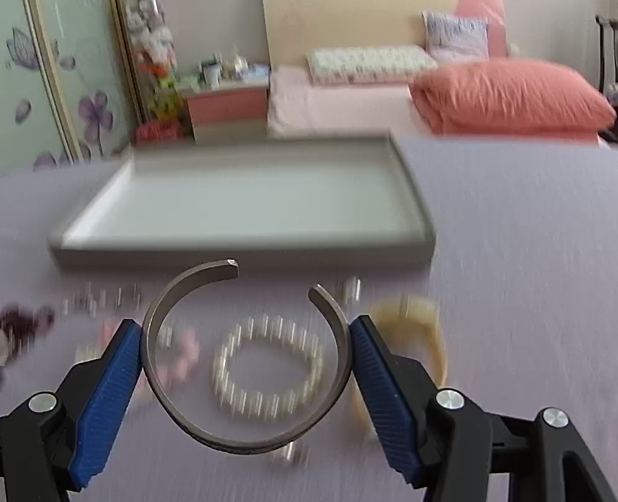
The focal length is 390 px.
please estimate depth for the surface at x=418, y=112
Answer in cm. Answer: 142 centimetres.
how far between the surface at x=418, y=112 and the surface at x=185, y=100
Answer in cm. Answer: 128 centimetres.
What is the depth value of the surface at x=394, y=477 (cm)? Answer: 17 centimetres.
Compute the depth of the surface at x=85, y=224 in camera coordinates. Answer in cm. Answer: 34 centimetres.
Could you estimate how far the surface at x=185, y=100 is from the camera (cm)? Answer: 196 centimetres.
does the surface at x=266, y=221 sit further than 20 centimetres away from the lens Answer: Yes.
